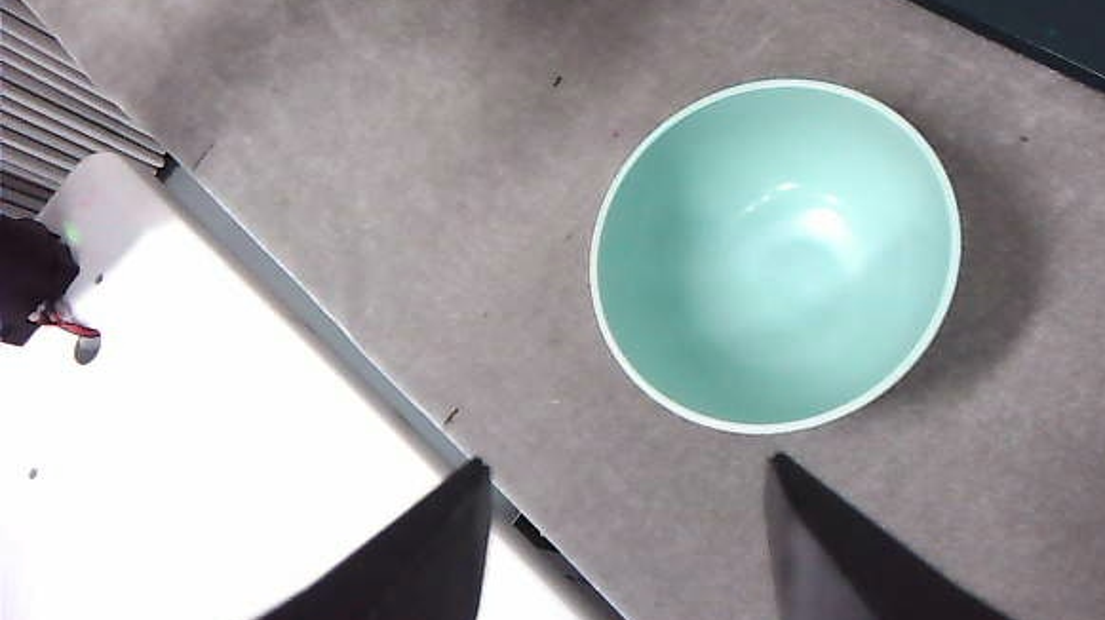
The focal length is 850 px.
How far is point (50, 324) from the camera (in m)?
0.46
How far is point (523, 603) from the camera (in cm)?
33.0
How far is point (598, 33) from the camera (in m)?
0.39
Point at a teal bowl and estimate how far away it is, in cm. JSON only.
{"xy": [775, 242], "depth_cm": 33.3}
